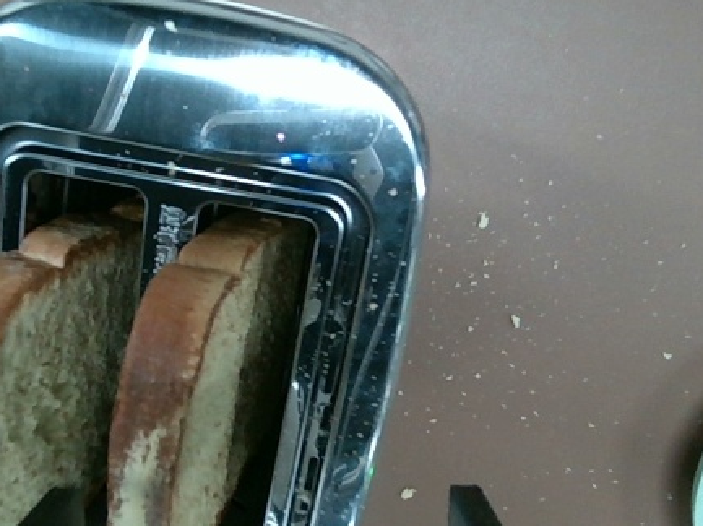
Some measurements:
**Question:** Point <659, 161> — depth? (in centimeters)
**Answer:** 37.2

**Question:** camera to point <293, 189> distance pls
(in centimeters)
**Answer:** 18.3

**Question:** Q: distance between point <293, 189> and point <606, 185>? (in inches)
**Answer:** 10.0

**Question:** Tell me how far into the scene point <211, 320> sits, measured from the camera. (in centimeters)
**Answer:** 15.7

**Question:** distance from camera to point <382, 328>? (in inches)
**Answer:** 7.7

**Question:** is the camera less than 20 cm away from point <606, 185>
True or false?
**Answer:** false

